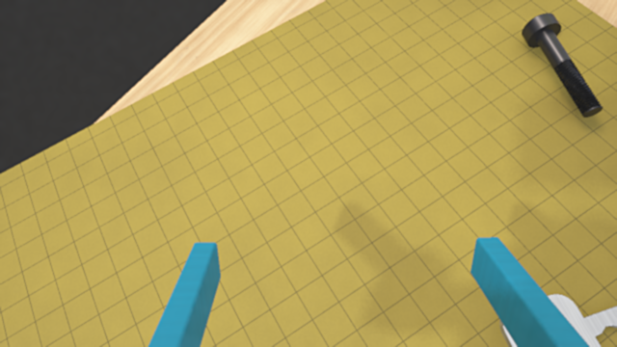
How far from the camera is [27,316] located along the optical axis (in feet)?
0.541

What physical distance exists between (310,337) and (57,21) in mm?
461

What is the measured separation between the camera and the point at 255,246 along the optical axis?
168 millimetres

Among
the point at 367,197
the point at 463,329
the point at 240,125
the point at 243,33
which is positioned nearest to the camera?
the point at 463,329

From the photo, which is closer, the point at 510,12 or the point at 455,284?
the point at 455,284

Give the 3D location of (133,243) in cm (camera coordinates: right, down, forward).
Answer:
(-7.6, 3.1, 17.4)

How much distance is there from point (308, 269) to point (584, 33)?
178 mm

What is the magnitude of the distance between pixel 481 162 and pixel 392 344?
0.280ft

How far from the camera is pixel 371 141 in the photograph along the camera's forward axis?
0.603 feet

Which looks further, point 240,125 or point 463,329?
point 240,125

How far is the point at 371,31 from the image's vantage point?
0.698 ft

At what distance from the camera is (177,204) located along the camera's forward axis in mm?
180

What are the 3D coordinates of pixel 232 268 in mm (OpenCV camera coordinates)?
(-31, 39, 165)

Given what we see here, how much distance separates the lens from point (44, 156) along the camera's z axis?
0.200 m

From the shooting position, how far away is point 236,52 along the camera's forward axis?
8.52 inches

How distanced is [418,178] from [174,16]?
0.506 m

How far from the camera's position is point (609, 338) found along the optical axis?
14.0 centimetres
